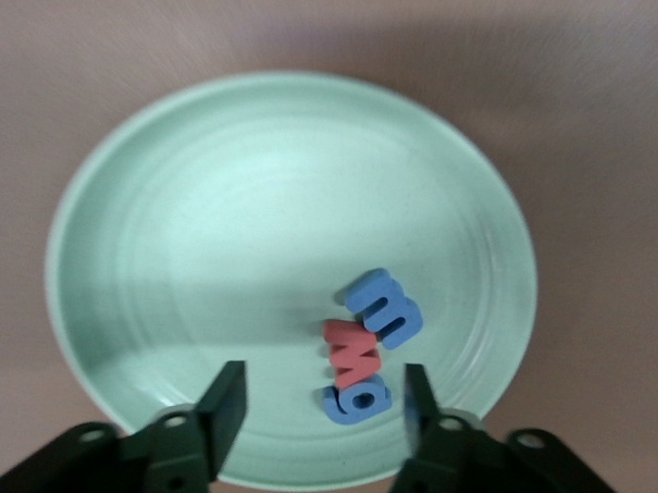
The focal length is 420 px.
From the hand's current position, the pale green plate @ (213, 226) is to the left.
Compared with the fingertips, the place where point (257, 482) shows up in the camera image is lower.
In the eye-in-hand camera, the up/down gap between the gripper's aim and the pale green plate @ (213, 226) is 6.5 cm up.
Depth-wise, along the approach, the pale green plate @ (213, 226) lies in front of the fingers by 2.2 cm.
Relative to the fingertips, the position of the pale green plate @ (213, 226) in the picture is higher.
